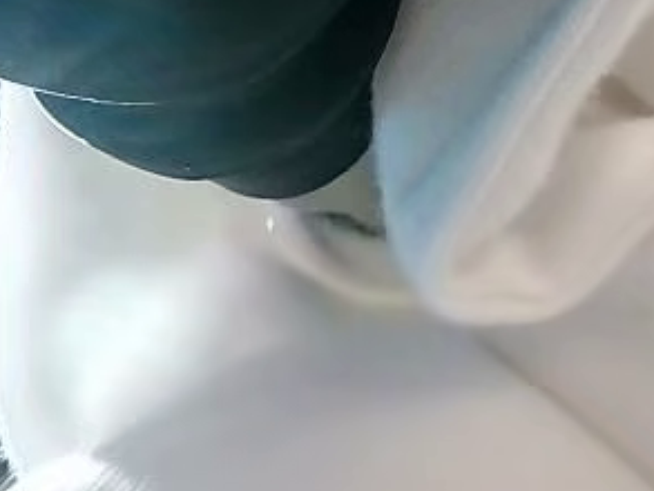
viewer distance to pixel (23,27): 6.2 cm
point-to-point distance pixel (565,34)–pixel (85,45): 4.2 cm
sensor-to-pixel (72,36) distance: 6.2 cm
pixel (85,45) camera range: 6.3 cm
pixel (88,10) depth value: 5.9 cm
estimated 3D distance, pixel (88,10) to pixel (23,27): 0.7 cm
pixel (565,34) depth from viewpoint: 6.3 cm
